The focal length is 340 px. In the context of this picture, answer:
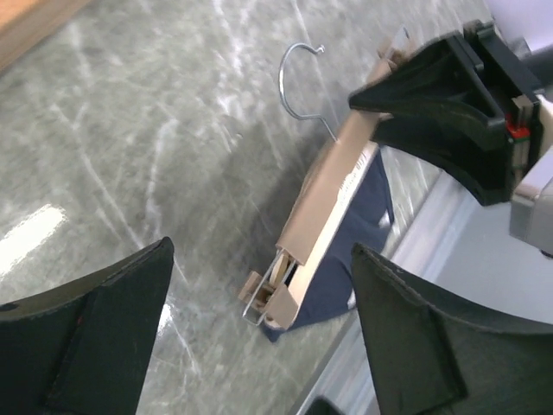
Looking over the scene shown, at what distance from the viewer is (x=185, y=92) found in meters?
0.342

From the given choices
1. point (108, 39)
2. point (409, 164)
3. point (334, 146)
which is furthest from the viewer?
point (409, 164)

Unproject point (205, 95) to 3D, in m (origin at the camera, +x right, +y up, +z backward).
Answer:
(-0.073, 0.119, -0.352)

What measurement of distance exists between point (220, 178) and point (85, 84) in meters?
0.148

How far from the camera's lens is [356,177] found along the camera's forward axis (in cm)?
27.1

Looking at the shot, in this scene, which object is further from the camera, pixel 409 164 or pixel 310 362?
pixel 409 164

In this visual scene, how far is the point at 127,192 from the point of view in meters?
0.310

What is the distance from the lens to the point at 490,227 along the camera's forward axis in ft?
1.934

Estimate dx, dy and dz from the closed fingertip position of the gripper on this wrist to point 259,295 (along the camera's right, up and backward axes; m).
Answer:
(-0.005, -0.044, -0.094)

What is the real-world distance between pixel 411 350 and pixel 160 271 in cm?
9.4

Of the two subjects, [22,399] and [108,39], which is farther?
[108,39]

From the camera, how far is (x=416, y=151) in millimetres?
260

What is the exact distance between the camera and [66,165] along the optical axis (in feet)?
0.942

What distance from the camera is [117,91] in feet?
1.021

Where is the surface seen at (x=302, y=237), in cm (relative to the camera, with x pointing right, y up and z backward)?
(1.9, -1.9, -23.8)

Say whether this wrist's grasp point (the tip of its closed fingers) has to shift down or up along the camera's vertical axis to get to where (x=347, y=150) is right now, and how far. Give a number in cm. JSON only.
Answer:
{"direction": "up", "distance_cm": 6.4}

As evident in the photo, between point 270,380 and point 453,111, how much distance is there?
1.040 ft

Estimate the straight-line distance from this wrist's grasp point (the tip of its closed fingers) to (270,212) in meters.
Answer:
0.232

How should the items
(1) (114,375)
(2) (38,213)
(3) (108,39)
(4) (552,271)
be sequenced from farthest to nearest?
(4) (552,271)
(3) (108,39)
(2) (38,213)
(1) (114,375)

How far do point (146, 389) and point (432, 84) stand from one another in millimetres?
345

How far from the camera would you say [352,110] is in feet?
0.883

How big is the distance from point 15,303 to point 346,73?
1.485 ft

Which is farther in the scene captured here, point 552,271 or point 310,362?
point 552,271

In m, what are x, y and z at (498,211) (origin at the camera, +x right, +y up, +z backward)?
(0.403, -0.003, -0.605)

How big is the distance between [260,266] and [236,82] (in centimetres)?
20.4

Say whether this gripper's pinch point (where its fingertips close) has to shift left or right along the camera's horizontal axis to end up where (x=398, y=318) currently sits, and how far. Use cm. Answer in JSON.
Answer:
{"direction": "right", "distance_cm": 4.0}

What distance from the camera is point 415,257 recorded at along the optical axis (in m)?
0.490
